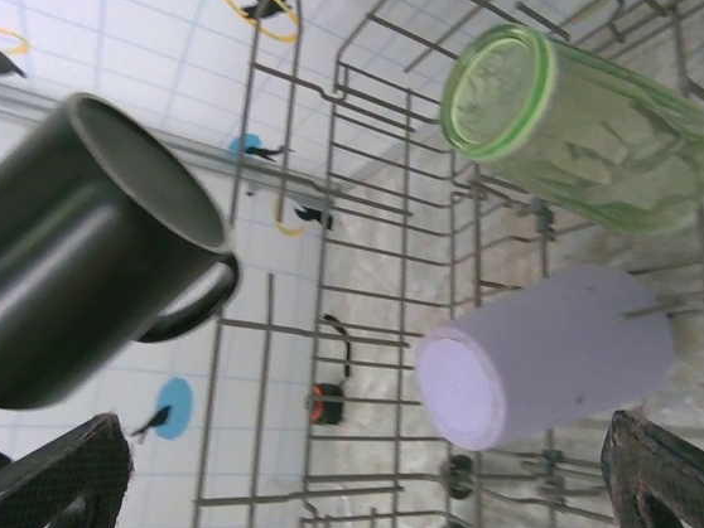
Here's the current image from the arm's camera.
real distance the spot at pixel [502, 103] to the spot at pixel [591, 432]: 245 mm
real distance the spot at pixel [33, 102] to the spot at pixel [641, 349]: 736 mm
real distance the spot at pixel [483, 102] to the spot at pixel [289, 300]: 615 mm
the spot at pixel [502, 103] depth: 216 mm
